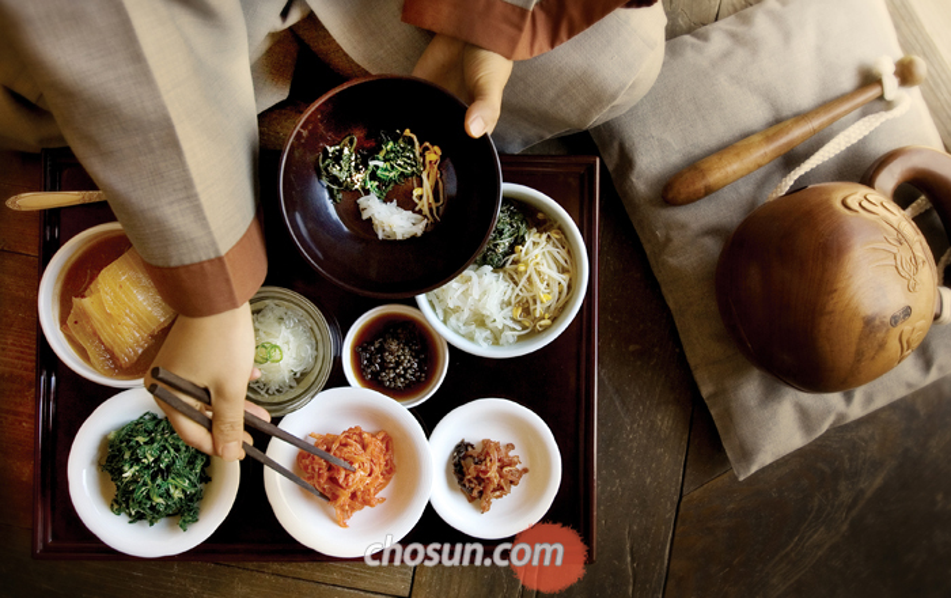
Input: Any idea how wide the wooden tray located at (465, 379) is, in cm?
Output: 53.1 cm
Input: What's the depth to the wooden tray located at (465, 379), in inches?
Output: 26.1 in
